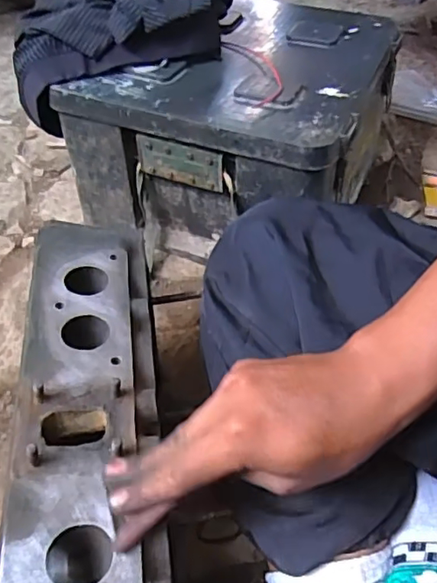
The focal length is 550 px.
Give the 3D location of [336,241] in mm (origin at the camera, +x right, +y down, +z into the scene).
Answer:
(93, -40, 418)

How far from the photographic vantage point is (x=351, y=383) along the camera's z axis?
32.4cm

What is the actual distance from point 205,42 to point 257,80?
9.9 cm

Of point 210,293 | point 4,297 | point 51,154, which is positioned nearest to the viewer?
point 210,293

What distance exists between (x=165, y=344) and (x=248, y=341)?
0.25 meters

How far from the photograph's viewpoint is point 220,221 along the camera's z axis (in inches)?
28.01

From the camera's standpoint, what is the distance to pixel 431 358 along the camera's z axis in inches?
12.67

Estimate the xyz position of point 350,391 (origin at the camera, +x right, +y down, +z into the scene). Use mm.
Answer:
(78, 56, 322)

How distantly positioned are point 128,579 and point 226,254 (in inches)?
9.13

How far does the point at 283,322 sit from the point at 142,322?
12.0 cm

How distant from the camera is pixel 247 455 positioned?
0.31 meters

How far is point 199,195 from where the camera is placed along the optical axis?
0.69 meters

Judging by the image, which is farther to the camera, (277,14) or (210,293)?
(277,14)

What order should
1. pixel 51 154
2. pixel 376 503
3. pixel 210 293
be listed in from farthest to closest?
pixel 51 154 > pixel 210 293 > pixel 376 503

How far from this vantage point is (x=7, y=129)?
1044mm

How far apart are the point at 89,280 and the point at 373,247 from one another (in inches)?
9.30

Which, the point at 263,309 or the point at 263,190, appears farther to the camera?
the point at 263,190

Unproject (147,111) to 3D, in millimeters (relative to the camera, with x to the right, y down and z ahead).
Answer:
(-78, -205, 603)

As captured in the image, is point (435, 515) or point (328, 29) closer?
point (435, 515)

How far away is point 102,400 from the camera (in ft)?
1.29

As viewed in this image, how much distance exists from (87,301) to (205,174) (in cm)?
25.5

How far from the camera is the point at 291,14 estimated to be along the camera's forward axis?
0.78 metres

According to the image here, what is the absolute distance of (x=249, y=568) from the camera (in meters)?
0.48
